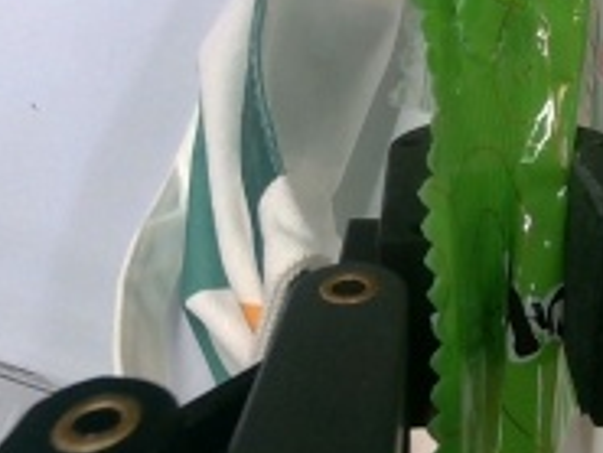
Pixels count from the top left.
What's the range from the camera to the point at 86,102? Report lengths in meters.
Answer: Estimated at 0.336 meters.
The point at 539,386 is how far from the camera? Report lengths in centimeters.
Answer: The depth is 9.9 centimeters.
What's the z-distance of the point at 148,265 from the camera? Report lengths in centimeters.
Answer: Its depth is about 29.1 centimeters.
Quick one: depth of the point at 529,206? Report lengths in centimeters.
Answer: I'd estimate 9.2 centimeters.
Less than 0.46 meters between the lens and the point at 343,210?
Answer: yep
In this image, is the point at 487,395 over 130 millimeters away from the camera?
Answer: nope
